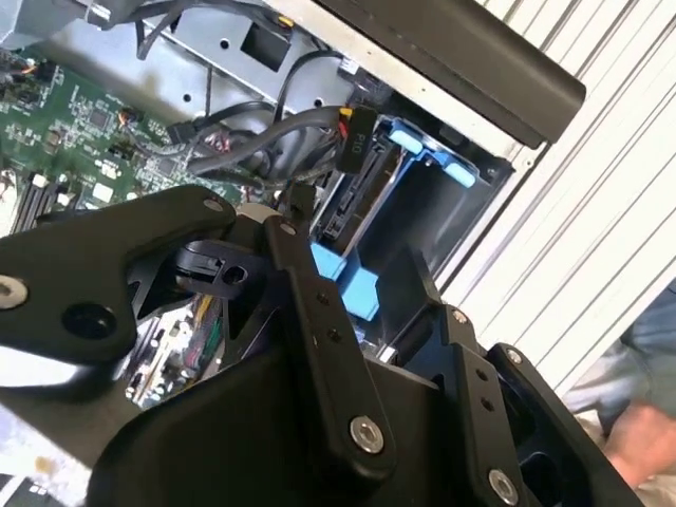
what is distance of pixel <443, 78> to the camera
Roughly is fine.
18 centimeters

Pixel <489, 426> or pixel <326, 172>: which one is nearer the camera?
pixel <489, 426>

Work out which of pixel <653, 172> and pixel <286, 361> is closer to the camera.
pixel <286, 361>

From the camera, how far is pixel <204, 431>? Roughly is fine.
6 centimeters

